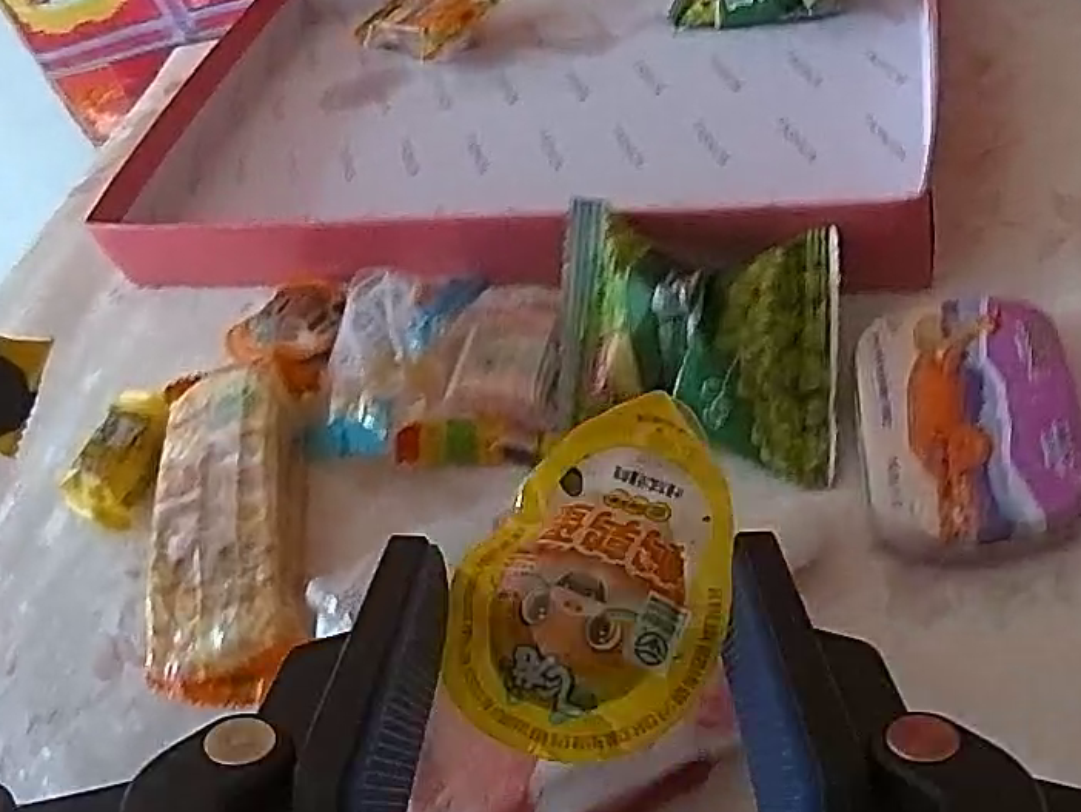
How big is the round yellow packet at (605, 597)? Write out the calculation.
Actual size ≈ 4.6 cm
Opposite edges: (496, 740), (712, 459)
Size in the image = sqrt((712 - 496)^2 + (740 - 459)^2) = 354 px
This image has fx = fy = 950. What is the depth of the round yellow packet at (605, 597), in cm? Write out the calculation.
Depth = focal length * actual size / size in the image = 950 * 4.6 / 354 = 12.3 cm
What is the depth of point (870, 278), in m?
0.227
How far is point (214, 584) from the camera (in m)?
0.203
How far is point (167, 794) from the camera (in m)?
0.064
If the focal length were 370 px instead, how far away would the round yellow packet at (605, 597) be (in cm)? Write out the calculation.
Depth = focal length * actual size / size in the image = 370 * 4.6 / 354 = 4.8 cm
